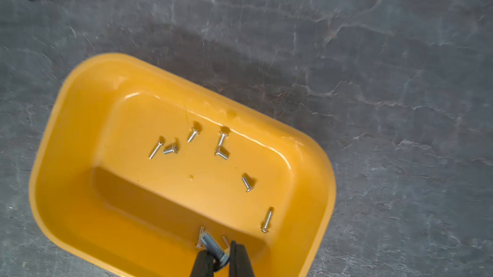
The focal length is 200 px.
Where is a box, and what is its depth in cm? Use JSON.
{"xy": [66, 177], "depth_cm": 20.5}
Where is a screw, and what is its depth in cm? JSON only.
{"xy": [213, 245], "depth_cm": 8.9}
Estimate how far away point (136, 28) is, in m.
0.232
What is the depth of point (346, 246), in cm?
23.5
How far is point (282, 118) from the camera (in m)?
0.231
